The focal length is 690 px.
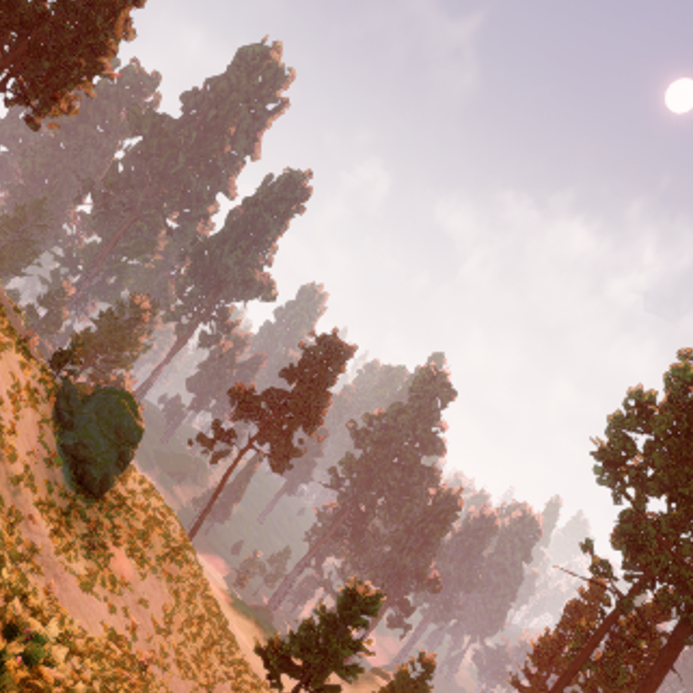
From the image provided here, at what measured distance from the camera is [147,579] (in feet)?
88.4

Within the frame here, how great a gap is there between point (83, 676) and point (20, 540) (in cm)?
683

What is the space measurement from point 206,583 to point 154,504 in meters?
5.20

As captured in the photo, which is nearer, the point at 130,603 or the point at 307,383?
the point at 130,603

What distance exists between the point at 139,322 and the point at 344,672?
2192 inches

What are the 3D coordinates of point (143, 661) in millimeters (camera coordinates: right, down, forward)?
(-6666, 10511, 22384)

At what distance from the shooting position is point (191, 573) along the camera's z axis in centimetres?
3221

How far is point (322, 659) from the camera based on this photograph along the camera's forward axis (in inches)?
1127

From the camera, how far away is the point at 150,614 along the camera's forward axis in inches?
1012

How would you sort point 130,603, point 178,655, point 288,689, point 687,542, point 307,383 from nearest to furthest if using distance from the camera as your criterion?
point 130,603 → point 178,655 → point 687,542 → point 288,689 → point 307,383

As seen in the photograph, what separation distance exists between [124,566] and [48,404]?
6.41 metres

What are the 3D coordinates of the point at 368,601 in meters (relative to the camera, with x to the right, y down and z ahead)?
(0.96, 10.88, 28.43)

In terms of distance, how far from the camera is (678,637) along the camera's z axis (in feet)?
110

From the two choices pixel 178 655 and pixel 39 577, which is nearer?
pixel 39 577

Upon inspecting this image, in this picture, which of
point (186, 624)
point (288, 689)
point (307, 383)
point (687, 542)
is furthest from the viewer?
point (307, 383)

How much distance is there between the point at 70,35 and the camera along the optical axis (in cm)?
4513

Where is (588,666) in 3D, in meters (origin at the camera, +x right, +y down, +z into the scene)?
(13.75, 18.22, 37.23)

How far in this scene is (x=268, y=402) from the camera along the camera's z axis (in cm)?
6355

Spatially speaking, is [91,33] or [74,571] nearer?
[74,571]

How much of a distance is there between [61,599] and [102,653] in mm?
1978

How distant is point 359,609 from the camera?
2857 cm

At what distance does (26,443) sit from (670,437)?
30.4 m

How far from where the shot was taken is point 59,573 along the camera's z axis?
19.2m
